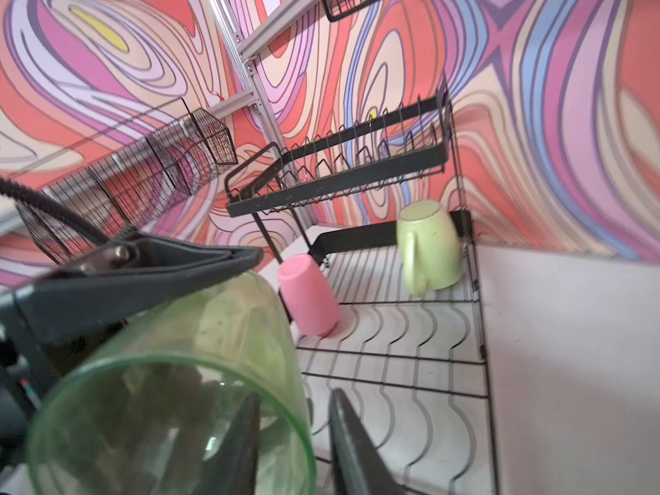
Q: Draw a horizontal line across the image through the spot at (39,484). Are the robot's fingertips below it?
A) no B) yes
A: A
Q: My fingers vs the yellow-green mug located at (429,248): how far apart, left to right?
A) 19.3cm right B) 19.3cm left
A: A
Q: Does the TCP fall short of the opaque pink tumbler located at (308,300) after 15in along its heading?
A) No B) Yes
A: A
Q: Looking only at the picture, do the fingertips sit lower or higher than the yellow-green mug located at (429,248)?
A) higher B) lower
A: B
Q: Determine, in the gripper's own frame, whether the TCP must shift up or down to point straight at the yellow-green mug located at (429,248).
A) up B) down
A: B
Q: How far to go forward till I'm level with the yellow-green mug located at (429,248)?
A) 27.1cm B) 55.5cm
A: A
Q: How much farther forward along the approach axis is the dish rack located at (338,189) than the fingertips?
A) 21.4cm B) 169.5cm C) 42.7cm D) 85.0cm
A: A
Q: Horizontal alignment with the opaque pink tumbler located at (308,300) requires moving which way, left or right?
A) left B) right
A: B
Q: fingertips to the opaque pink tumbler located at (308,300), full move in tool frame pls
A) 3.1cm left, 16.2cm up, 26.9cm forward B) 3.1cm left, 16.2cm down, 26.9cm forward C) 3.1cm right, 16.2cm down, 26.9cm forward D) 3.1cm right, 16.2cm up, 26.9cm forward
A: C
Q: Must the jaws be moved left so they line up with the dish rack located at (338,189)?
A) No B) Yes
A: A
